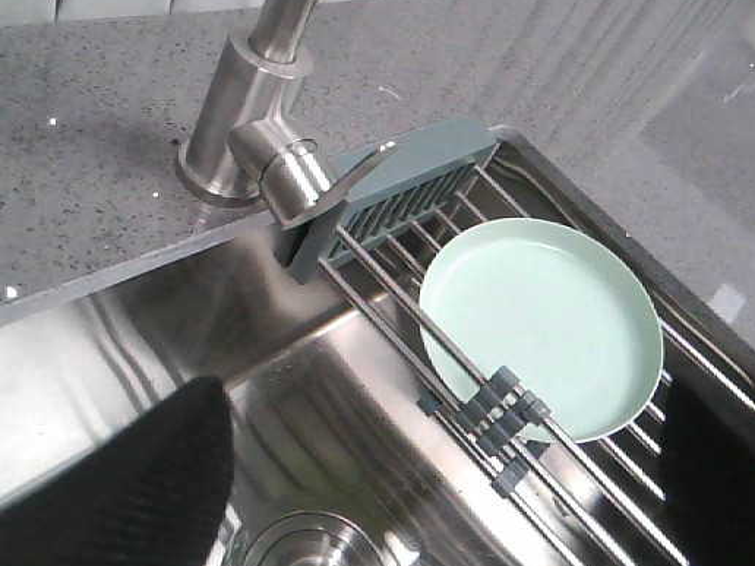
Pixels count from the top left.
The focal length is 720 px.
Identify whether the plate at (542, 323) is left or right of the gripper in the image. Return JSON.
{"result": "right"}
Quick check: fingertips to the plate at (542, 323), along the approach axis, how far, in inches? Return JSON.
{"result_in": 15.3}
